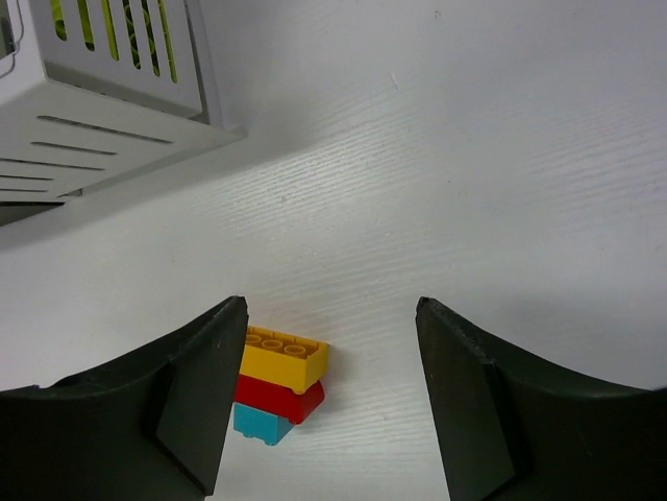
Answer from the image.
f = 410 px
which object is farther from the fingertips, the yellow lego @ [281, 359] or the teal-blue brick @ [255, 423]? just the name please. The teal-blue brick.
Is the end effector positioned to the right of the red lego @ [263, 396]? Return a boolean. True
